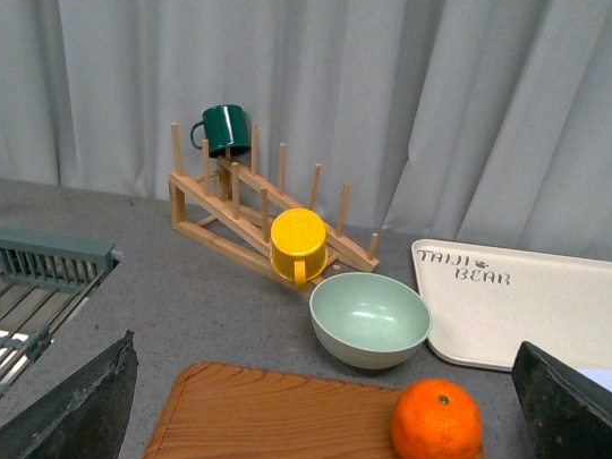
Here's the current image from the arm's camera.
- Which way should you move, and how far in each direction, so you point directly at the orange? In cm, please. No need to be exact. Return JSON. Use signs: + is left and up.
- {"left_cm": -12, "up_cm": -22}
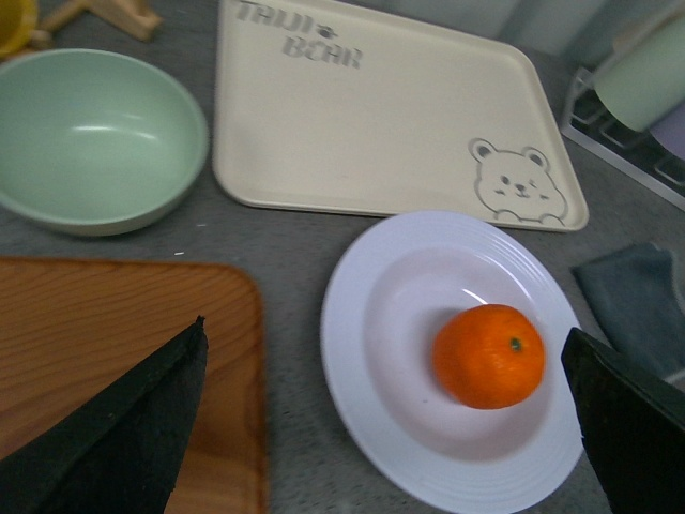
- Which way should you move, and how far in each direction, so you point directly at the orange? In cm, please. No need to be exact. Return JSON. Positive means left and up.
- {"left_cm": -8, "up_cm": -11}
